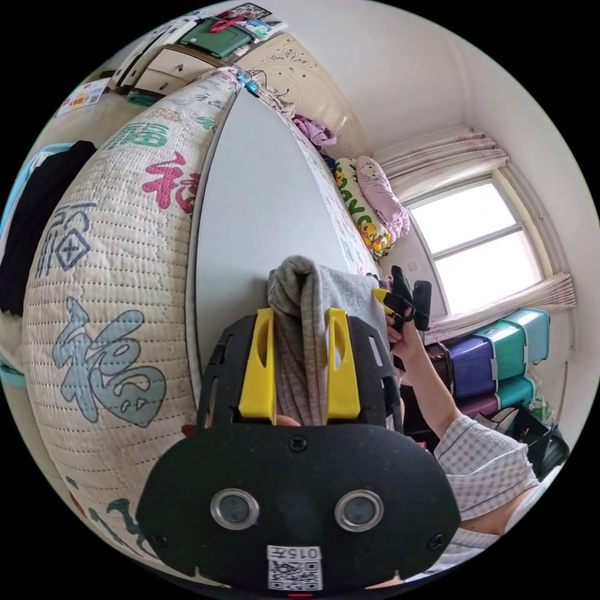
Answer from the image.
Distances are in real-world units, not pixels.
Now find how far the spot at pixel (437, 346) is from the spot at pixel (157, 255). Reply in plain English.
The 3D distance between the spot at pixel (157, 255) and the spot at pixel (437, 346) comes to 71.5 inches.
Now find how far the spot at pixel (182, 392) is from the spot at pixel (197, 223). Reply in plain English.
The 3D distance between the spot at pixel (197, 223) and the spot at pixel (182, 392) comes to 6.8 inches.
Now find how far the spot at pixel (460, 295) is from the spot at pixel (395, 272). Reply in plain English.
The 3D distance between the spot at pixel (395, 272) and the spot at pixel (460, 295) comes to 72.7 inches.
